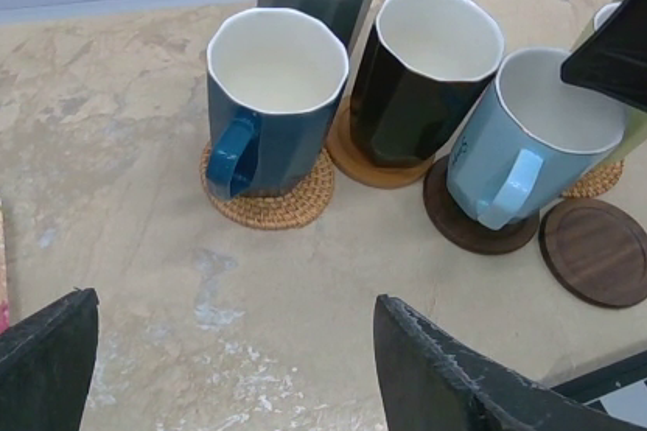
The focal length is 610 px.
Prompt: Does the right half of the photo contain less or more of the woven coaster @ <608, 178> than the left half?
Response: more

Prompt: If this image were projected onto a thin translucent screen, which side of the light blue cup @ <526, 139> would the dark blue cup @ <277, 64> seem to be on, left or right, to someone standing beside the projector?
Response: left

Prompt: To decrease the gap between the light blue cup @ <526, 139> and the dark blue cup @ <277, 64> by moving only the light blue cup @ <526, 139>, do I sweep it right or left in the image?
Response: left

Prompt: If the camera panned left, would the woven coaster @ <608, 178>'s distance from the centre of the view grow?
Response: yes

